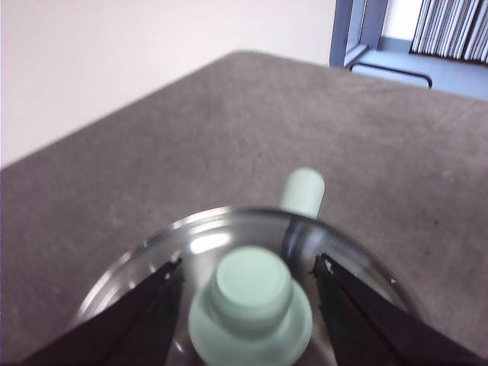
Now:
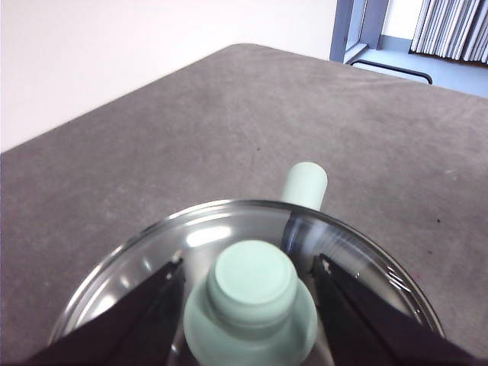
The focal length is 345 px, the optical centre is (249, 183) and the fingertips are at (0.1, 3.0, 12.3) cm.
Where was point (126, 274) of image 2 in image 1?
[133, 279]
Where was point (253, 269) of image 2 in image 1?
[251, 275]
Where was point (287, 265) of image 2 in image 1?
[282, 271]
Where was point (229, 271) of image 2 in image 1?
[229, 276]
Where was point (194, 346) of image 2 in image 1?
[199, 346]
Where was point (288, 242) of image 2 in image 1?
[288, 247]
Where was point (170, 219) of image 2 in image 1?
[175, 228]
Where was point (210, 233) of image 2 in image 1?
[212, 240]
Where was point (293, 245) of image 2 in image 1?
[293, 250]
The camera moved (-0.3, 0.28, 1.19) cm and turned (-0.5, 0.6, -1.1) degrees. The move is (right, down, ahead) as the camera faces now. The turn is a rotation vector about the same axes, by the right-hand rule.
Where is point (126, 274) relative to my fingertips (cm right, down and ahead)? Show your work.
Same point in image 1: (133, 279)
Lens distortion: small
Without the rotation = (133, 279) rotated by (0.5, -0.6, 1.1) degrees = (127, 274)
Shift in x = 127 − 126 = 1 px, too small to triangulate
Estimated depth ≈ 17.0 cm
Right of the camera = (x − centre x) × depth / focal length = (126 − 249) × 17.0 / 345 = -6.1 cm
Down from the camera = (y − centre y) × depth / focal length = (274 − 183) × 17.0 / 345 = 4.5 cm
From the fingertips = (right, down, depth) − fingertips = (-6.1, 4.5, 17.0) − (0.1, 3.0, 12.3) = (-6.2, 1.5, 4.7) cm
Between the fingers? no
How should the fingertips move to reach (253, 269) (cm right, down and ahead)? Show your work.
Same point in image 1: (251, 275)
Lens distortion: small
Without the rotation = (251, 275) rotated by (0.5, -0.6, 1.1) degrees = (246, 272)
Shift in x = 246 − 253 = -7 px, too small to triangulate
Estimated depth ≈ 11.7 cm
Right of the camera = (x − centre x) × depth / focal length = (253 − 249) × 11.7 / 345 = 0.1 cm
Down from the camera = (y − centre y) × depth / focal length = (269 − 183) × 11.7 / 345 = 2.9 cm
From the fingertips = (right, down, depth) − fingertips = (0.1, 2.9, 11.7) − (0.1, 3.0, 12.3) = (0.0, -0.1, -0.6) cm
Between the fingers? yes
